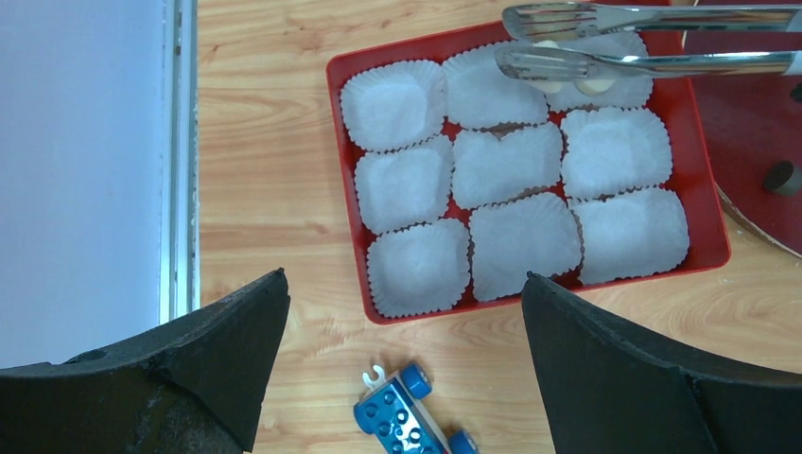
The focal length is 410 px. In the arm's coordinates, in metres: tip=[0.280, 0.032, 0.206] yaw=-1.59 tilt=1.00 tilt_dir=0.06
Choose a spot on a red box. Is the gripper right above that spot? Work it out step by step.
Red box: pixel (672, 103)
Spot straight below the gripper: (431, 276)
Error right in the image: about 0.178 m
Error up in the image: about 0.128 m
Image right, in the arm's axes = (cos(yaw), sin(yaw)) = (cos(-1.59), sin(-1.59)) = (-0.019, -1.000)
Image up, in the arm's axes = (-sin(yaw), cos(yaw)) = (1.000, -0.019)
Move = error right * image right + error up * image up = 0.178 * (-0.019, -1.000) + 0.128 * (1.000, -0.019) = (0.125, -0.180) m
Target = tip + move = (0.280, 0.032) + (0.125, -0.180) = (0.405, -0.148) m
Distance to move = sqrt(0.125^2 + (-0.180)^2) = 0.219 m
Lined up (within 0.02 m)? 0.219 >= 0.02, so no
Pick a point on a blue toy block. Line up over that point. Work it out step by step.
Blue toy block: pixel (393, 418)
Spot straight below the gripper: (431, 276)
Error right in the image: about -0.026 m
Error up in the image: about -0.104 m
Image right, in the arm's axes = (cos(yaw), sin(yaw)) = (cos(-1.59), sin(-1.59)) = (-0.019, -1.000)
Image up, in the arm's axes = (-sin(yaw), cos(yaw)) = (1.000, -0.019)
Move = error right * image right + error up * image up = -0.026 * (-0.019, -1.000) + (-0.104) * (1.000, -0.019) = (-0.104, 0.028) m
Target = tip + move = (0.280, 0.032) + (-0.104, 0.028) = (0.176, 0.060) m
Distance to move = sqrt((-0.104)^2 + 0.028^2) = 0.108 m
Lined up before moving (within 0.02 m)? 0.108 >= 0.02, so no
